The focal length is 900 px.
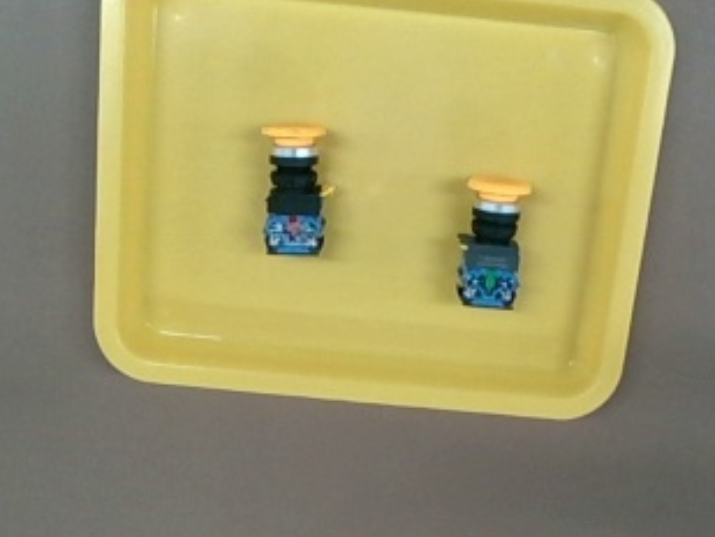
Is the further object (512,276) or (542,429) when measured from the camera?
(542,429)

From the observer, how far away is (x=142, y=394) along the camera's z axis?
599 millimetres

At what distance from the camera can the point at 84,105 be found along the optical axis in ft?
1.855

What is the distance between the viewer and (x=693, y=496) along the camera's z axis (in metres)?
0.599

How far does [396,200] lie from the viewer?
0.570m

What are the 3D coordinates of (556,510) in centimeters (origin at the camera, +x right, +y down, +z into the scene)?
(13.7, 16.7, 60.4)

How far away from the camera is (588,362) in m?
0.570

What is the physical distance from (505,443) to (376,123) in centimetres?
22.8

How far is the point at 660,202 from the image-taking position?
1.852 ft

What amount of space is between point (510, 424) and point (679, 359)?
0.119 metres

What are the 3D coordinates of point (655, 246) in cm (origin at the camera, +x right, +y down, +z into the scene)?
(19.2, -1.4, 57.0)

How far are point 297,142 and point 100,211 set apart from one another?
127 millimetres

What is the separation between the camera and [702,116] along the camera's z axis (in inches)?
21.82

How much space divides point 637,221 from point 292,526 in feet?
1.007

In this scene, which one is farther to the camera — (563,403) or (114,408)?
(114,408)

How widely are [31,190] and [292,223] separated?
0.173 m

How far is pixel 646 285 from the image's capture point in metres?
0.574

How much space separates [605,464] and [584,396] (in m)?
0.066

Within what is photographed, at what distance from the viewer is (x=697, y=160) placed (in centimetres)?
55.9

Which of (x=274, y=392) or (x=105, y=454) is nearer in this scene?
(x=274, y=392)

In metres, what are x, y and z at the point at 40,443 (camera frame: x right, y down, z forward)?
(-0.215, 0.119, 0.608)
